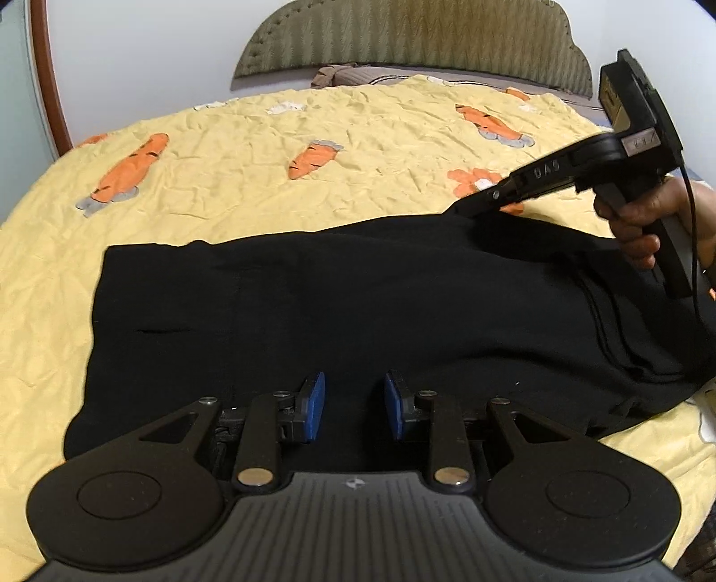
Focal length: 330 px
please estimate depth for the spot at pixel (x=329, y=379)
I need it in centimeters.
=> Estimated at 14.6 centimeters.
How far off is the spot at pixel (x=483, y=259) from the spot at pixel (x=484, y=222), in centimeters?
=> Somewhere around 5.3 centimeters.
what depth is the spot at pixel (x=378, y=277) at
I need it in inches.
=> It's roughly 7.4 inches from the lens.
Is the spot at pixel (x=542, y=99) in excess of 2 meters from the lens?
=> No
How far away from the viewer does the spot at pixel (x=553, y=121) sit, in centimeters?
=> Looks like 54.9 centimeters.
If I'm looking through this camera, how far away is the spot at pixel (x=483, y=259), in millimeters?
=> Somewhere near 209 millimeters.
